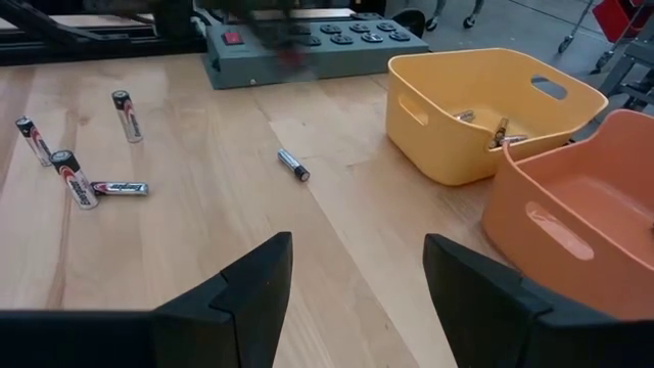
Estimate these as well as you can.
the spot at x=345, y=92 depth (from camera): 0.44 m
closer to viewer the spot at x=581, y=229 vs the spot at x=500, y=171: The spot at x=581, y=229
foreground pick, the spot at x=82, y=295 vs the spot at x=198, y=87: The spot at x=82, y=295
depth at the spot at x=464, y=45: 3.01 m
